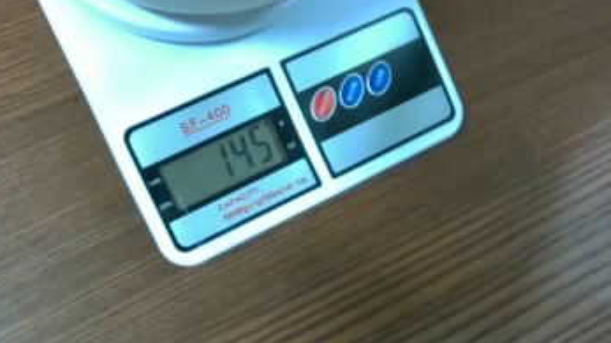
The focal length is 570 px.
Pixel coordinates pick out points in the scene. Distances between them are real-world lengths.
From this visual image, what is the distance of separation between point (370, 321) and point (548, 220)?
0.106m

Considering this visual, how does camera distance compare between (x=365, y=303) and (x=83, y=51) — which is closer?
(x=83, y=51)

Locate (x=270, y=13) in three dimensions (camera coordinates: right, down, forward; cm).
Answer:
(-1.5, -6.5, 23.9)

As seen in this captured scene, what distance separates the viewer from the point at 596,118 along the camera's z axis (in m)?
0.309

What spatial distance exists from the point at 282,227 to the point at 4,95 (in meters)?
0.134

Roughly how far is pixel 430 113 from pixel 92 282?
0.547ft

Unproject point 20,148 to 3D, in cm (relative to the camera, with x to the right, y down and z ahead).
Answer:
(-12.2, -1.0, 23.6)

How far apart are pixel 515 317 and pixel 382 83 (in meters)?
0.130

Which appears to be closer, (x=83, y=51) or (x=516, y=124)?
(x=83, y=51)

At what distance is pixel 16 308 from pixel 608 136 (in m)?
0.298

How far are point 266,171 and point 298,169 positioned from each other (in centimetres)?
1.4

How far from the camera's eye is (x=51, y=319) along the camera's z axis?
22.8 cm

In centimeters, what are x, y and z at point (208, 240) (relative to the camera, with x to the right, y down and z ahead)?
(-4.0, 2.8, 23.4)

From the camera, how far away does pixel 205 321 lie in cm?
24.4

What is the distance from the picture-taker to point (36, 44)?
24.4cm

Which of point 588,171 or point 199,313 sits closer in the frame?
point 199,313

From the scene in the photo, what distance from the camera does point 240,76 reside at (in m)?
0.241

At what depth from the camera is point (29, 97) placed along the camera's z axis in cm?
24.0

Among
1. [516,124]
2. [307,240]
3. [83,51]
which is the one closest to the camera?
[83,51]

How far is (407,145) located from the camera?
0.860ft

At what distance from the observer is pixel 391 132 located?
0.854ft

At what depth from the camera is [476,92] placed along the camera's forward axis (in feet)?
0.965

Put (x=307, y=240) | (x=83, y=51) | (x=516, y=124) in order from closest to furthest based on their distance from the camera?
1. (x=83, y=51)
2. (x=307, y=240)
3. (x=516, y=124)
